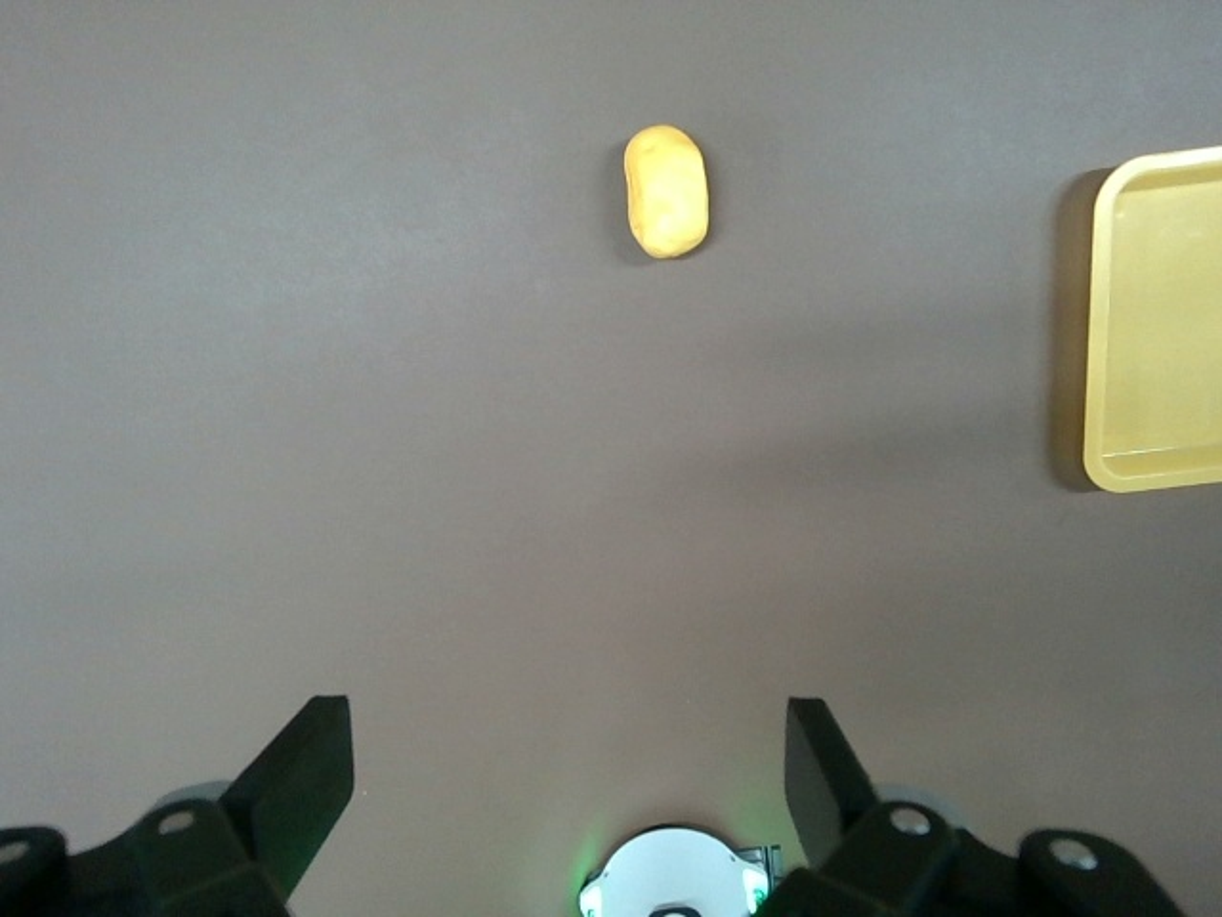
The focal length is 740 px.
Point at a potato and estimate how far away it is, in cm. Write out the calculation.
Pixel: (667, 190)
Edge pixels: (662, 124), (672, 259)
Span in pixels = sqrt((672 - 662)^2 + (259 - 124)^2) = 135 px
True span ≈ 9.6 cm
Depth = focal length * true span / span in pixels = 740 * 9.6 / 135 = 52.6 cm
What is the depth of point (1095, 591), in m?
0.652
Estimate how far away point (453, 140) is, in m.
0.568
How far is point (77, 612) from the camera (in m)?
0.668
